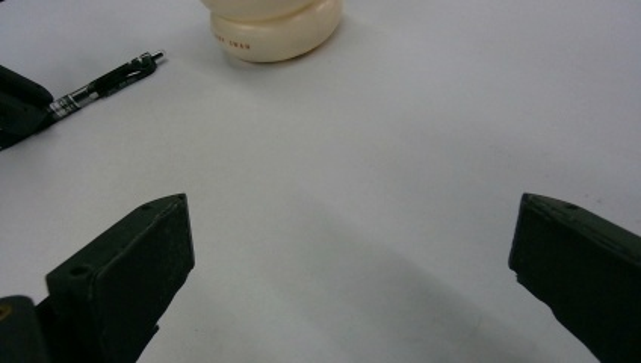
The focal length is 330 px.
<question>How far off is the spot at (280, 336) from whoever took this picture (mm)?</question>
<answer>~133mm.</answer>
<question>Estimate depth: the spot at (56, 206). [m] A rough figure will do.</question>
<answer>~0.19m.</answer>
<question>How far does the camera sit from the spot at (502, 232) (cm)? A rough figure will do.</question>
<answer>~14cm.</answer>
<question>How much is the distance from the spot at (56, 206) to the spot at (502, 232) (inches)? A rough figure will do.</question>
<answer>~10in.</answer>
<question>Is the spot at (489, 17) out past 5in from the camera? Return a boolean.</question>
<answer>True</answer>
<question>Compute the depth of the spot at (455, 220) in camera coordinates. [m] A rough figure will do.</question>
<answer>~0.15m.</answer>
